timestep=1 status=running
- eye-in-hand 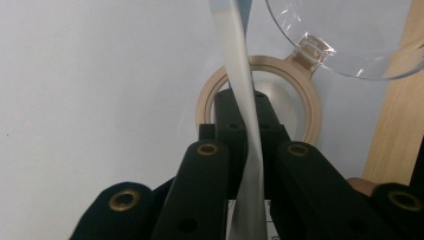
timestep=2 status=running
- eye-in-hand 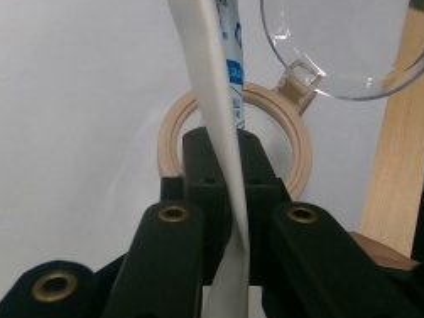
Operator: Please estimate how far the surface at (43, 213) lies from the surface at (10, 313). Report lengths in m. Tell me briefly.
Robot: approx 0.224m
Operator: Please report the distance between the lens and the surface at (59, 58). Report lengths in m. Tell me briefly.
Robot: Maybe 0.303m.
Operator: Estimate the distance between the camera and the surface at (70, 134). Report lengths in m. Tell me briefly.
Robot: Somewhere near 0.280m.
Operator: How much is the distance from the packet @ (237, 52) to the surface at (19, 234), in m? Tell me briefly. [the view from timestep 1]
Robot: Best guess: 0.327m.
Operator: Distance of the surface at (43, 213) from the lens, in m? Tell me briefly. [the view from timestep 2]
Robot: 0.257m or so.
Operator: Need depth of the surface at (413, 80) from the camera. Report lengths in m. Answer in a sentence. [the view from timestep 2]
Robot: Its depth is about 0.152m.
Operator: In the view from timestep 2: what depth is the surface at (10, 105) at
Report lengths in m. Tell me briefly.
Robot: Looks like 0.284m.
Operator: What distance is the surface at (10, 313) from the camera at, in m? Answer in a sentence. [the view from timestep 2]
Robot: It's about 0.053m away.
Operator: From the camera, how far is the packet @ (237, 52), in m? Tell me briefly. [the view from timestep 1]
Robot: Roughly 0.098m from the viewpoint.
